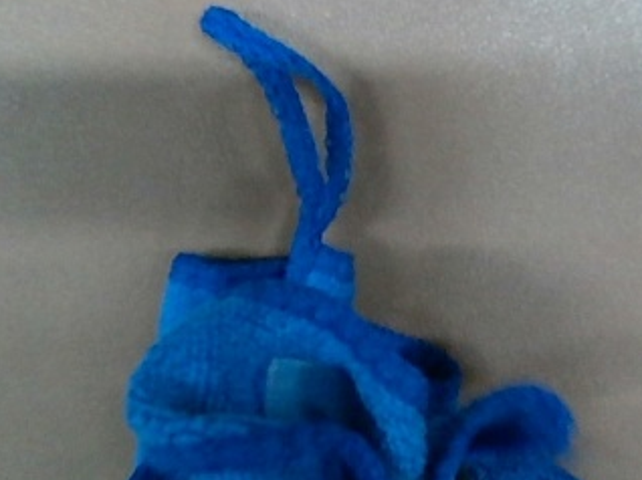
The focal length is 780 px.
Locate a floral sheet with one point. This image doesn't seem to have a floral sheet in it.
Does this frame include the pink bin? Nope.
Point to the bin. No bin in view, so I can't say.
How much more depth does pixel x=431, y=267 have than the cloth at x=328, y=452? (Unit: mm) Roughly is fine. Roughly 31 millimetres.
